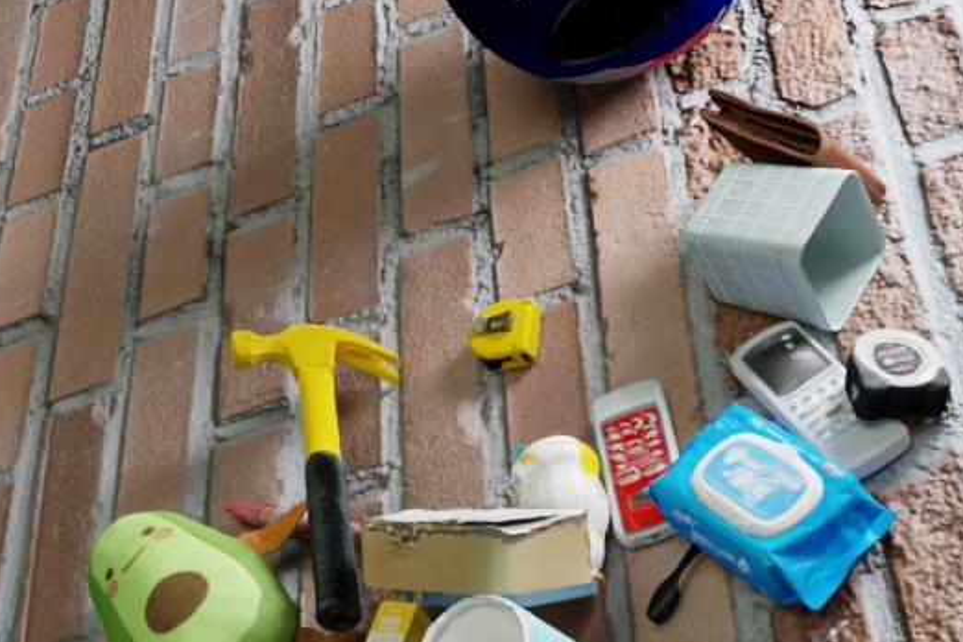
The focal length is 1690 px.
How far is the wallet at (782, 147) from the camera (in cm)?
126.9
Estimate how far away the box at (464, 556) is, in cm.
112.1
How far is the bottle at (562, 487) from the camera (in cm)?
116.9
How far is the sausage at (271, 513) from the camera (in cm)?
128.5
